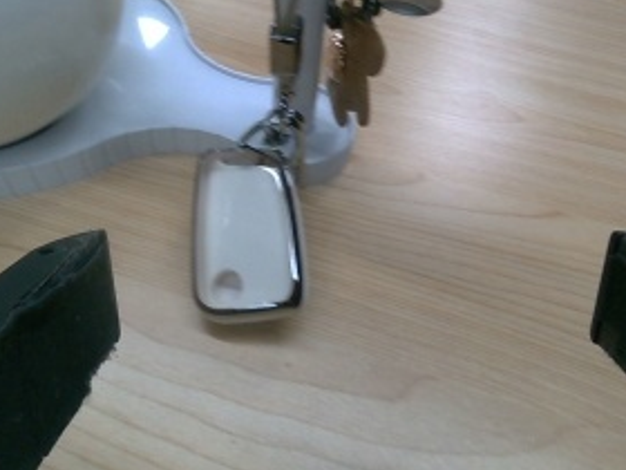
Please work out how wide the white key fob at 247,233 is. (Unit: millimeters) No need to be exact. -> Around 39 millimeters, I'd say.
Please tell me the depth of the white key fob at 247,233 as seen from the camera. (Unit: millimeters) No need to be exact. -> Roughly 174 millimeters.
What's the physical length of the white key fob at 247,233 in millimeters? No need to be exact. -> It's about 64 millimeters long.
